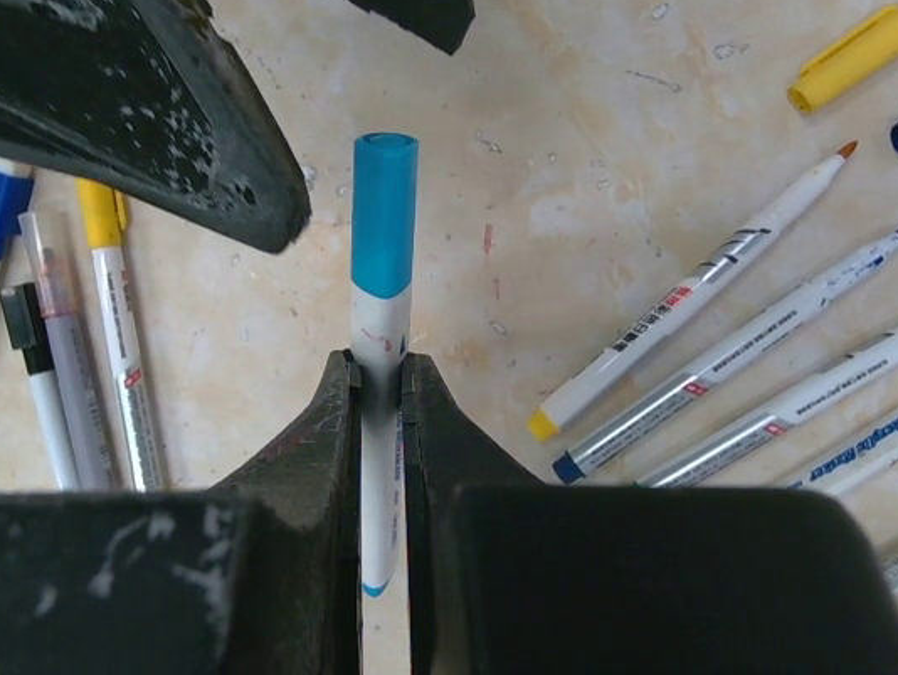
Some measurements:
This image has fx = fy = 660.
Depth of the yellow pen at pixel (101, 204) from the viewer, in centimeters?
23.4 cm

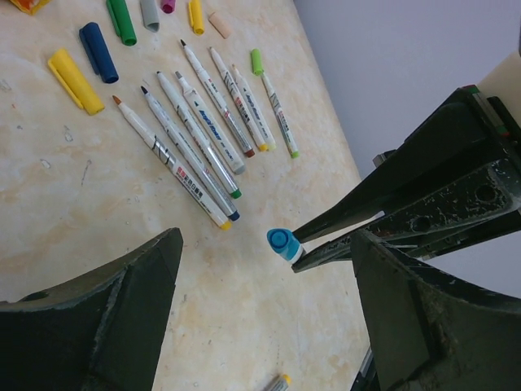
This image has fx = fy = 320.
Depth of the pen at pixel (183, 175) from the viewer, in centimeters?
25.1 cm

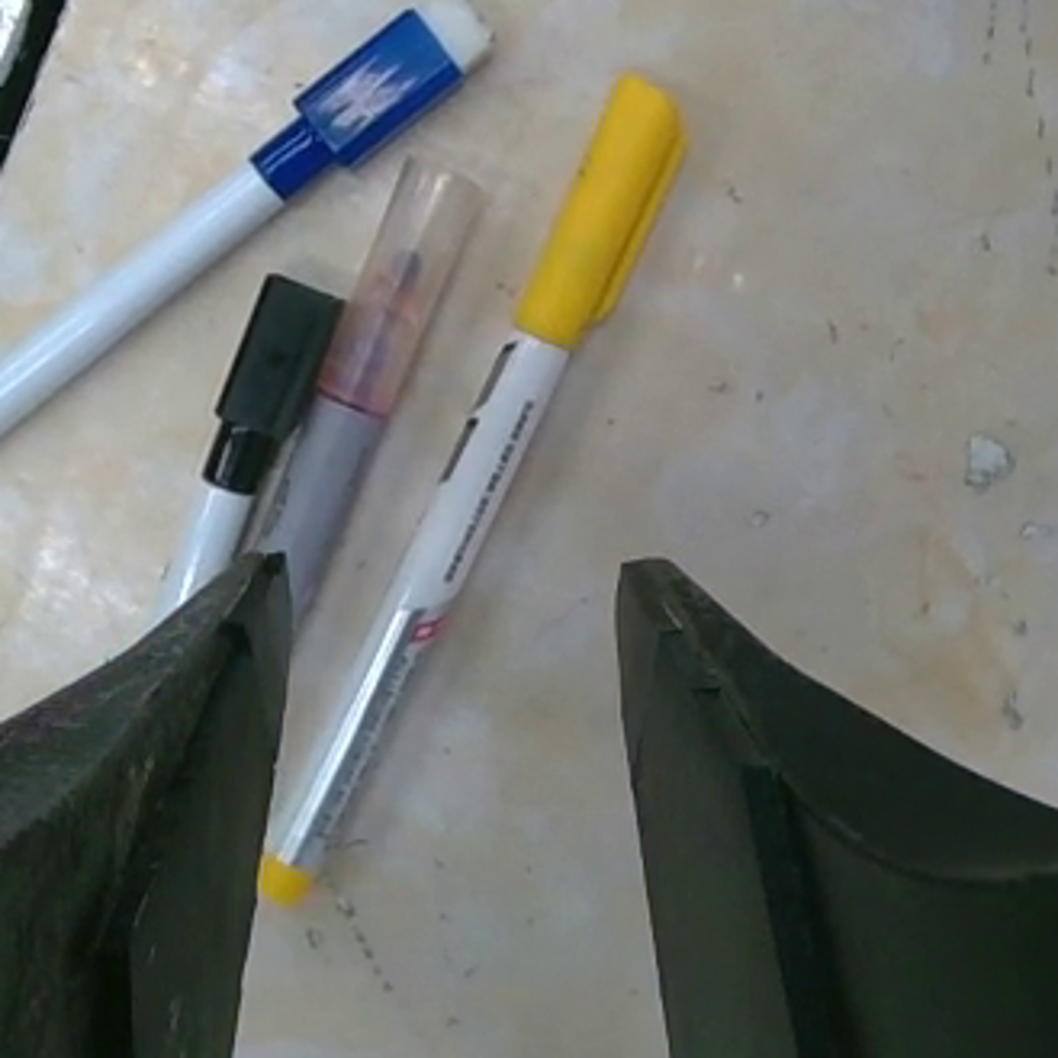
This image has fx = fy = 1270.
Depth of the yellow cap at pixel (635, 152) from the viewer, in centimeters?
19.0 cm

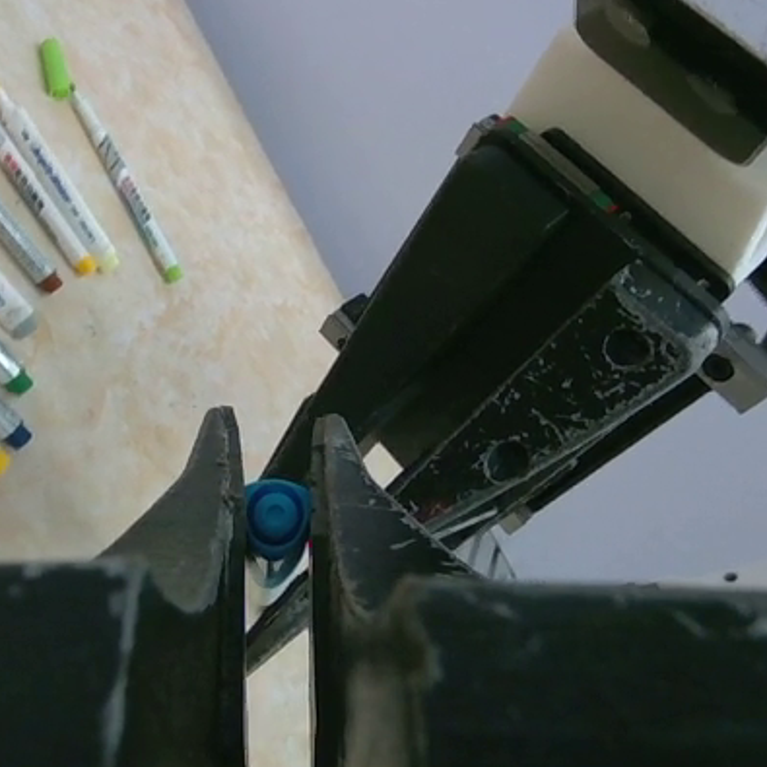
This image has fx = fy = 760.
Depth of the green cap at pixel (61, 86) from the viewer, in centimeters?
43.4 cm

